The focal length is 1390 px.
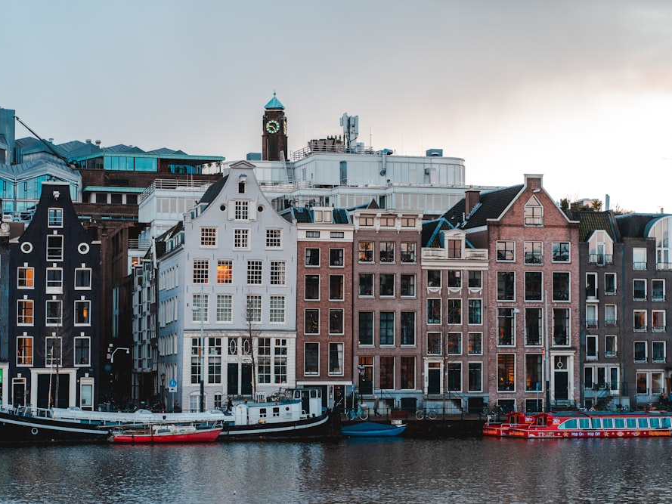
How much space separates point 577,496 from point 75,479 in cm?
2723

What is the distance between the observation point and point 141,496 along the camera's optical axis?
7072 cm

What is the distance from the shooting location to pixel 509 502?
69.6 metres

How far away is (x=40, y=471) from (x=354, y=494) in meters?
19.6

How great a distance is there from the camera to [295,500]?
69984 mm

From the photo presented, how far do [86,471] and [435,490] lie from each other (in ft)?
67.2

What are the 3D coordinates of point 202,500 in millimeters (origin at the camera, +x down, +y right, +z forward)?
(12463, -6706, 69752)

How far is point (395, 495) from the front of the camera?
7172 cm

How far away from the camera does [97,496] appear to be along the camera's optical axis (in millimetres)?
70638

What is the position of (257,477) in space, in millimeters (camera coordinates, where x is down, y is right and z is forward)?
(12713, -4438, 78587)

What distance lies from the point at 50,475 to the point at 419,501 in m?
21.9

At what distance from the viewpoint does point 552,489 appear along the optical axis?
74.7 meters

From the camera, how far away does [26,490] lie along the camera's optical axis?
72.4 m

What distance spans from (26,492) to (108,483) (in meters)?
5.14

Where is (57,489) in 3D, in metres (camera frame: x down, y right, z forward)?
(12.43, -14.61, 72.80)

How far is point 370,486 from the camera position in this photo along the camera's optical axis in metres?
74.5

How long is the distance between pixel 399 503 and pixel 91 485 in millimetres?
17076

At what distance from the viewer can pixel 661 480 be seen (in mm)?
78741
